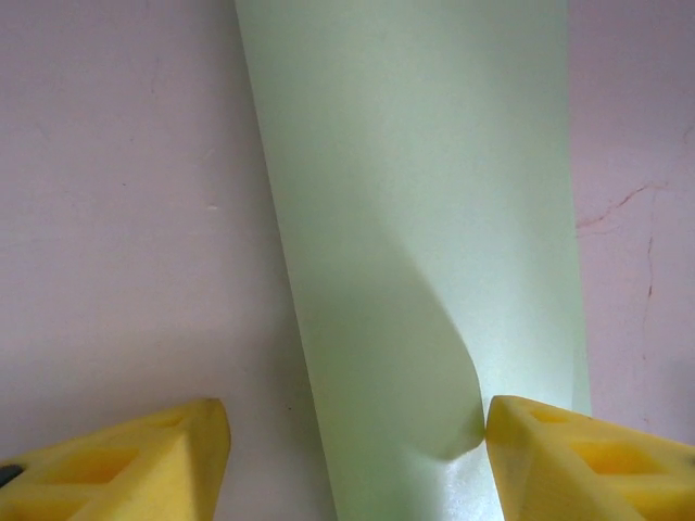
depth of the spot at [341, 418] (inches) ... 3.9
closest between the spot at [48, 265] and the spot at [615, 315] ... spot at [48, 265]
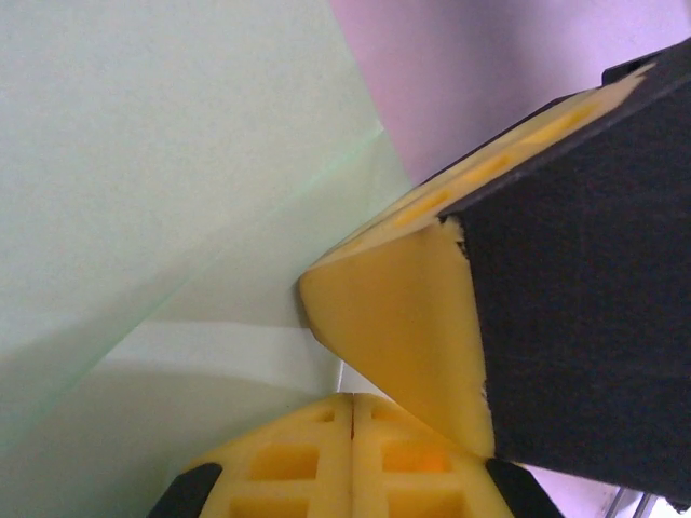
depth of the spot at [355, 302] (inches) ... 2.7
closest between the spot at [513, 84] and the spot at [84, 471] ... spot at [84, 471]
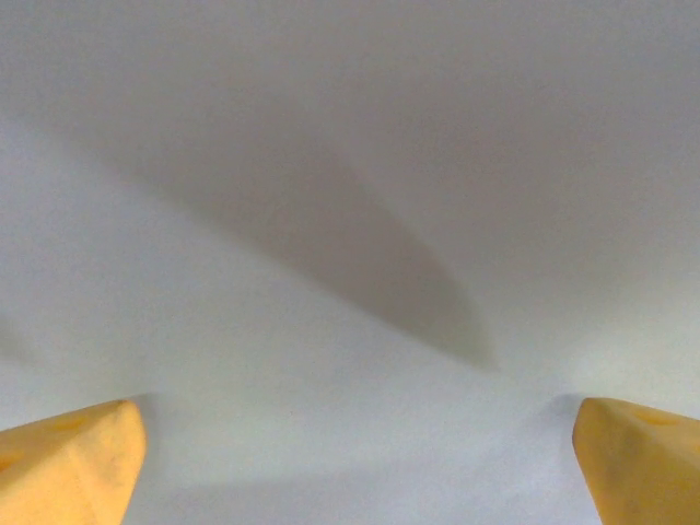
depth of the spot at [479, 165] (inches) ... 3.3
